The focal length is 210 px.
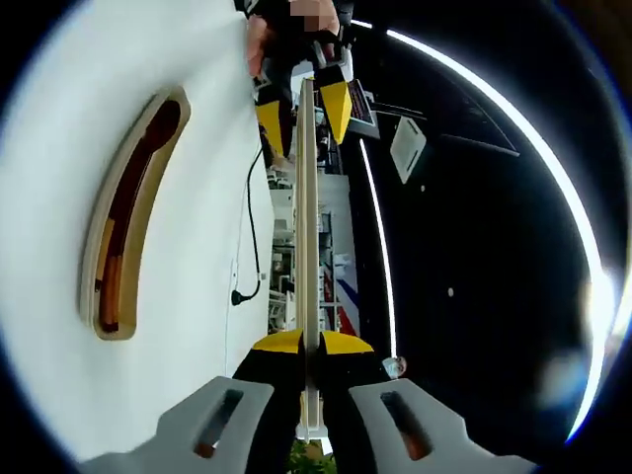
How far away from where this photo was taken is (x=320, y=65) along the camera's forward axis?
136 millimetres

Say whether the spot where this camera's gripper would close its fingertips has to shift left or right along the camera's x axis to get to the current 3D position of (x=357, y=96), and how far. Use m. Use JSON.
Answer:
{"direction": "right", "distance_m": 0.147}

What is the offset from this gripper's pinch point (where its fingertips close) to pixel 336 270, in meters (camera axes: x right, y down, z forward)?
(0.557, 0.770, 4.979)

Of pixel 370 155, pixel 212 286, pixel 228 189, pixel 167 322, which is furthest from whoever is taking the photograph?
pixel 370 155

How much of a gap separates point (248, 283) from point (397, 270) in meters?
3.593

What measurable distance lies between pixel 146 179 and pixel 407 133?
348.2 cm

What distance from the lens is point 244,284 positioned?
56.0 centimetres

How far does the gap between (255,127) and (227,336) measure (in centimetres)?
59.1

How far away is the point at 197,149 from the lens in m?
0.257

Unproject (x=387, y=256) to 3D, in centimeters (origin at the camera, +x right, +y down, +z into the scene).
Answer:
(141.9, 37.3, 380.3)

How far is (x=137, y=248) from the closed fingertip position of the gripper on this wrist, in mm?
169

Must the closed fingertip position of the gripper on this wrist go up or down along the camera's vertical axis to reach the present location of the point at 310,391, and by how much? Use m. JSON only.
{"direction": "down", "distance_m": 0.025}

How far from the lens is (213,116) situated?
0.942ft

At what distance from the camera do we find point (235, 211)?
0.470 meters

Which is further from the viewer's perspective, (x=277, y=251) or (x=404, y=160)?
(x=277, y=251)

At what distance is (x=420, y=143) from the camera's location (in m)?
2.468

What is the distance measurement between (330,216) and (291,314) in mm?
3103

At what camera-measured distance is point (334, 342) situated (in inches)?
3.60

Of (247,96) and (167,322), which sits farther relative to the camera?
(247,96)

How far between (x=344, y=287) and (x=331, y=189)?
2.685m

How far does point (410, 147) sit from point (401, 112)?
2.553 m

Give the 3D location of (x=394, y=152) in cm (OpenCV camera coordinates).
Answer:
(144.2, -149.6, 329.7)

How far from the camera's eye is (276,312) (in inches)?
142.99

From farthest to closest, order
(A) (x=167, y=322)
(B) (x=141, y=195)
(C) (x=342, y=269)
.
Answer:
(C) (x=342, y=269)
(A) (x=167, y=322)
(B) (x=141, y=195)

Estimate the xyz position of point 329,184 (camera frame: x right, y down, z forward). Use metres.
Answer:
(0.450, -1.476, 5.723)

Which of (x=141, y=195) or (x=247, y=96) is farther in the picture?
(x=247, y=96)

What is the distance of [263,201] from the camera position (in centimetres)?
81.9
